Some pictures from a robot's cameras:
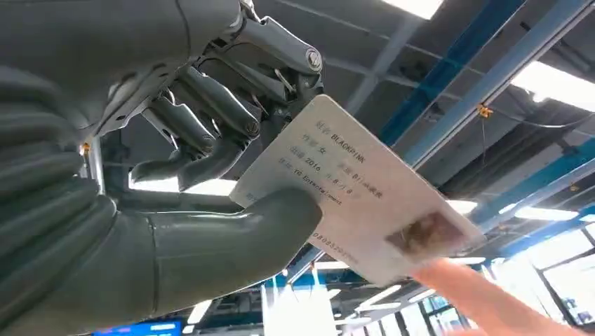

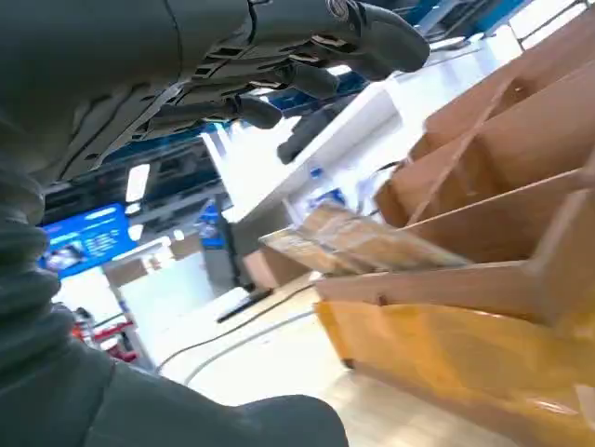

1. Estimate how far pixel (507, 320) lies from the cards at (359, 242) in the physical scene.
Approx. 0.06 meters
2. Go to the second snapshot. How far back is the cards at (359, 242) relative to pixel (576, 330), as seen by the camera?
Approx. 0.06 meters
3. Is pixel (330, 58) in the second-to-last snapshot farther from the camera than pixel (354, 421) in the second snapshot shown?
Yes
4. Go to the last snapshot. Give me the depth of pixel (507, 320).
Approx. 0.11 meters
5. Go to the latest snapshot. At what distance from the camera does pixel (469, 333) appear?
Approx. 0.13 meters
